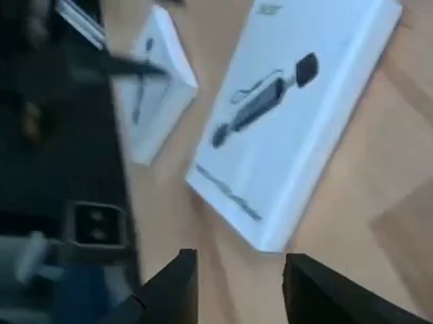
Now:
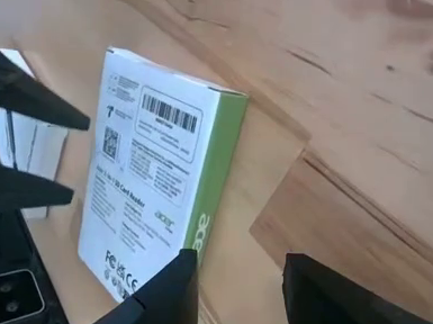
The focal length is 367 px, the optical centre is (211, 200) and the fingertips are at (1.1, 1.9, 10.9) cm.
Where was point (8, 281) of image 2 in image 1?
[100, 212]
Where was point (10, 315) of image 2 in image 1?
[96, 241]
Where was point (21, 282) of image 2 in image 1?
[110, 217]
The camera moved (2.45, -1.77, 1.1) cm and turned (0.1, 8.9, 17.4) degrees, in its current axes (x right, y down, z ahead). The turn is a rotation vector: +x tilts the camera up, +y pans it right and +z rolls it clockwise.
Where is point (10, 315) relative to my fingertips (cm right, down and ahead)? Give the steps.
Same point in image 1: (96, 241)
Lens distortion: small
With the camera's turn undone = (96, 241) rotated by (-0.1, -8.9, -17.4) degrees = (50, 288)
Shift in x = 50 - 10 = 40 px
Pixels from centre = 50 - 211 = -161 px
Depth = (focal length * move right - pixels from centre * move ahead) / shift = (367 * 2.45 - (-161) * 1.1) / 40 = (899.15 - (-177.1)) / 40 = 1076.25 / 40 = 26.9 cm
Right of the camera ≈ -14.9 cm
Down from the camera ≈ 8.5 cm
Offset = (right, down, depth) - fingertips = (-14.9, 8.5, 26.9) - (1.1, 1.9, 10.9) = (-16.0, 6.6, 16.0) cm
Is that point where the fingertips would close? no
